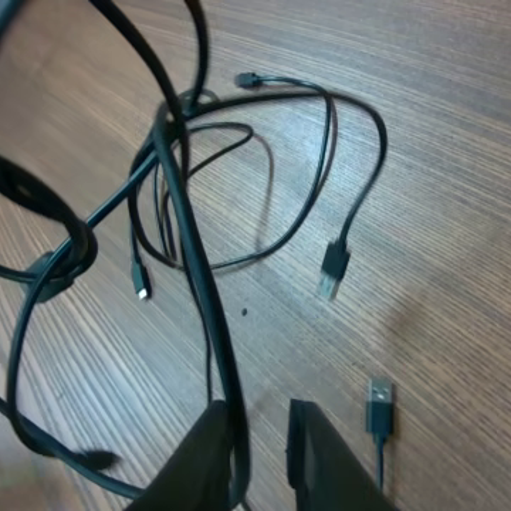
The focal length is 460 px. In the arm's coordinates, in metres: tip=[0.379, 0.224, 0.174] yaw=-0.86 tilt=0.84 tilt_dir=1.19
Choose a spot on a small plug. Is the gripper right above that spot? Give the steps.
Small plug: at (337, 256)
Spot straight below the gripper: (420, 406)
Error right in the image ~ -0.046 m
Error up in the image ~ 0.092 m
Image right, in the arm's axes = (cos(yaw), sin(yaw)) = (cos(-0.86), sin(-0.86)) = (0.652, -0.758)
Image up, in the arm's axes = (-sin(yaw), cos(yaw)) = (0.758, 0.652)
Move = error right * image right + error up * image up = -0.046 * (0.652, -0.758) + 0.092 * (0.758, 0.652) = (0.040, 0.095) m
New position = tip + move = (0.379, 0.224) + (0.040, 0.095) = (0.419, 0.319) m
Distance to move = sqrt(0.040**2 + 0.095**2) = 0.103 m
Lined up (within 0.02 m)? 0.103 >= 0.02, so no
